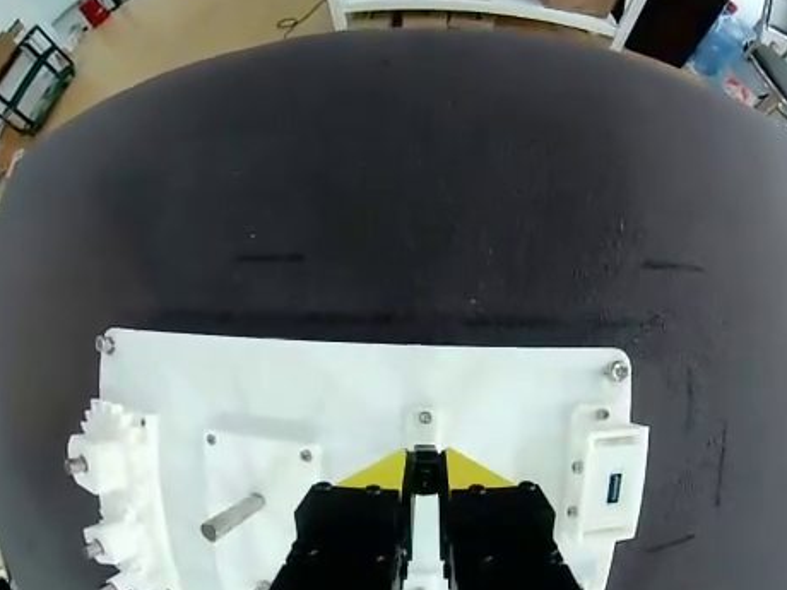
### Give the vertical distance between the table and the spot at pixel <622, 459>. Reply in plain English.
It's 2.9 centimetres up.

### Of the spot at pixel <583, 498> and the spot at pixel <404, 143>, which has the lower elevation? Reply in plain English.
It's the spot at pixel <404, 143>.

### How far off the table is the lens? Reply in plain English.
It's 16.1 centimetres up.

